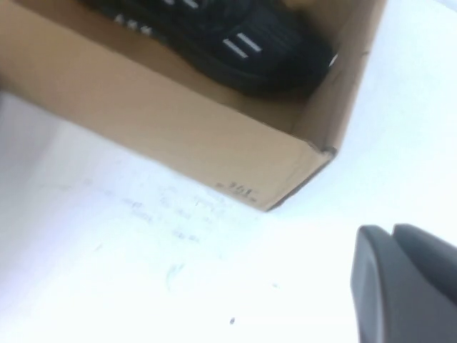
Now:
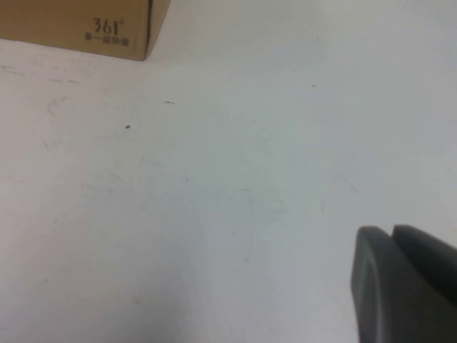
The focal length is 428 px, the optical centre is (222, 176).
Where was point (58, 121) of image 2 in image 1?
out of view
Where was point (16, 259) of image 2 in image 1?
out of view
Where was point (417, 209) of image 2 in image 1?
out of view
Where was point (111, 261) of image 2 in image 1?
out of view
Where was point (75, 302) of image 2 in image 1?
out of view
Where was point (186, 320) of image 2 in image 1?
out of view
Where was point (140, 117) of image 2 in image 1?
out of view
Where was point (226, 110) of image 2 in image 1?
out of view
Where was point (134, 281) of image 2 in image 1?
out of view
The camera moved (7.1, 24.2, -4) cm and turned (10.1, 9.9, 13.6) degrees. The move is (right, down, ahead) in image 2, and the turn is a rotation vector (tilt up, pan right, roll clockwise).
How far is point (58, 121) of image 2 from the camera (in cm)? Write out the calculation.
Same point in image 1: out of view, so can't triangulate
Depth by eye ≈ 26.7 cm
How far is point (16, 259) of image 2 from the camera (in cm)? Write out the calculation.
Same point in image 1: out of view, so can't triangulate
Depth by eye ≈ 19.0 cm
